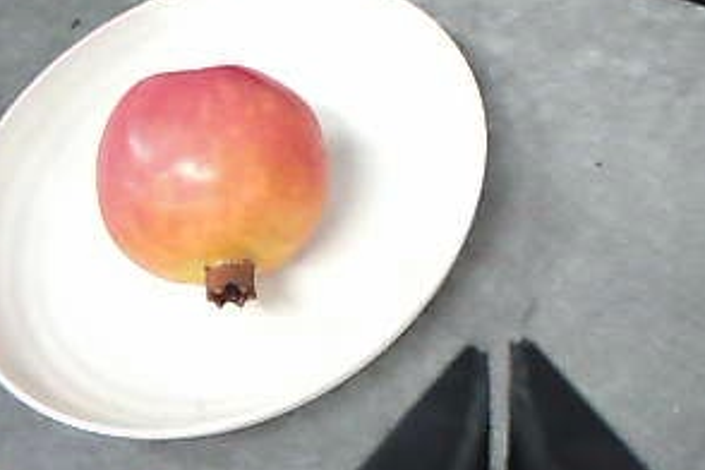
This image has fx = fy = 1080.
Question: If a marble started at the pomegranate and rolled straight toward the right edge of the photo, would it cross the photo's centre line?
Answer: yes

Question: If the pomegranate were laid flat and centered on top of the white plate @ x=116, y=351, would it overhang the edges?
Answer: no

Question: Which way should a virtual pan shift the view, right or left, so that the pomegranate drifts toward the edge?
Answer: right

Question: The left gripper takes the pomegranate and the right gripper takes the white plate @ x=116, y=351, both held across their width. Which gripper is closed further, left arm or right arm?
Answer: left arm

